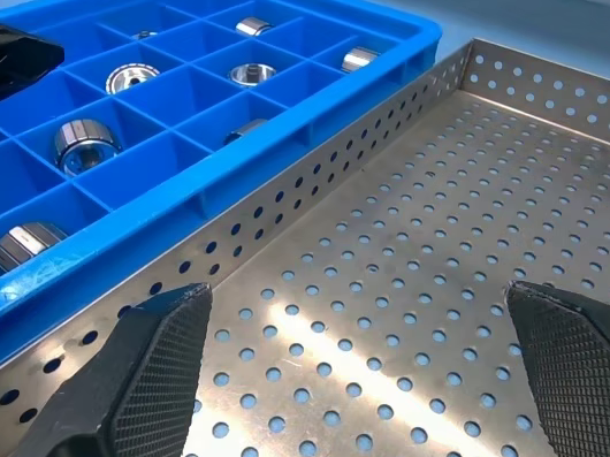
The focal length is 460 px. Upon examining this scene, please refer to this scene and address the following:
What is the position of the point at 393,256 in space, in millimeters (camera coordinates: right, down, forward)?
(49, 15, 254)

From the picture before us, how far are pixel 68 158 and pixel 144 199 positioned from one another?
0.092 m

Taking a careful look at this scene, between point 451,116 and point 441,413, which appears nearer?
point 441,413

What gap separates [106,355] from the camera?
0.221ft

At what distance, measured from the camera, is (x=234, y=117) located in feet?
1.000

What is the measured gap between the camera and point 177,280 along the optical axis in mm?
206

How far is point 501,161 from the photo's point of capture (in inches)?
12.81

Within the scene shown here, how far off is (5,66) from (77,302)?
9.9 cm

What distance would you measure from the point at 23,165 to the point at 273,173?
0.136 meters

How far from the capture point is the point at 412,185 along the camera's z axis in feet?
0.981

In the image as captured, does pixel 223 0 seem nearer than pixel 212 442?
No

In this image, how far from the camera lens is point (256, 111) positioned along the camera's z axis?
0.311 metres

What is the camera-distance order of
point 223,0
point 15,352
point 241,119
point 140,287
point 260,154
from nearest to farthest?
point 15,352 < point 140,287 < point 260,154 < point 241,119 < point 223,0

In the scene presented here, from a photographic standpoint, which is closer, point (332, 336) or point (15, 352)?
point (15, 352)

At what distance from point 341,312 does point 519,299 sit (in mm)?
135

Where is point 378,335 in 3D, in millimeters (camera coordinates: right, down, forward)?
(35, 51, 217)

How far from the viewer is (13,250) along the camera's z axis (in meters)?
0.191

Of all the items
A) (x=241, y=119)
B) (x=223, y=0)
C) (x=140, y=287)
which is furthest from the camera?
(x=223, y=0)

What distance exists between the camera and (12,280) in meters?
0.156

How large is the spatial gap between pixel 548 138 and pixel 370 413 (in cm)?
26.6

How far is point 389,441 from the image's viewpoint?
0.595ft

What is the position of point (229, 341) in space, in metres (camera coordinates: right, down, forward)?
(-0.035, 0.053, 0.212)

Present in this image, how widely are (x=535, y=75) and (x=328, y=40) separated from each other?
0.173m
